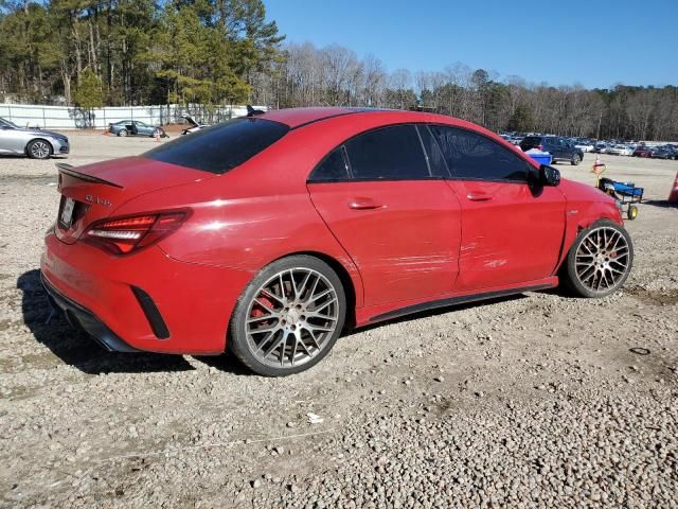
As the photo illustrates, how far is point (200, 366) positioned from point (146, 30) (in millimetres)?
72521

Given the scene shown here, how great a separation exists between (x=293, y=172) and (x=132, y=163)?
1074 mm

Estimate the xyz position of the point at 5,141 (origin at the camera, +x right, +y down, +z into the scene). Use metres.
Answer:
(-9.37, -3.17, 15.77)

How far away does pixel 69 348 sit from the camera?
360cm

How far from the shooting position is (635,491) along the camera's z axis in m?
2.46

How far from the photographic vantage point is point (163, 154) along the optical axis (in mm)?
3795

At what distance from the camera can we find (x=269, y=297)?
3.27 metres

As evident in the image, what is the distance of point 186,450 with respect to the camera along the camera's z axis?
2.62 m

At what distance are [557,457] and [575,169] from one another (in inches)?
1061

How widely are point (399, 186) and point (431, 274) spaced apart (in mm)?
654

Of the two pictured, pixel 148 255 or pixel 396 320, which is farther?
pixel 396 320

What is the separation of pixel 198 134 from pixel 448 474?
284cm

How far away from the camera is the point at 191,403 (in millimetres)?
3031

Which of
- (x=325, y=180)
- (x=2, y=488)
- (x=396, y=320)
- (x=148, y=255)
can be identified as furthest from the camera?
(x=396, y=320)

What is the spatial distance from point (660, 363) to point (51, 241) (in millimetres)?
4023

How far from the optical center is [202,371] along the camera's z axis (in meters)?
3.41

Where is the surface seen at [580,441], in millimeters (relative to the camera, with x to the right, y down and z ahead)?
(1214, 942, 2822)

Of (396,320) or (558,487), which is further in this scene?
(396,320)

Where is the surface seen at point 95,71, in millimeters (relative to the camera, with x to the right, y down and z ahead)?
(-30696, -23072, 70750)

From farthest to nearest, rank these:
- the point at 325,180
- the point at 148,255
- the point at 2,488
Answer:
the point at 325,180
the point at 148,255
the point at 2,488

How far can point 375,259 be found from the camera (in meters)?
3.59

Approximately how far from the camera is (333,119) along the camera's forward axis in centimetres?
372

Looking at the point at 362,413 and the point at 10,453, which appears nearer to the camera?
the point at 10,453
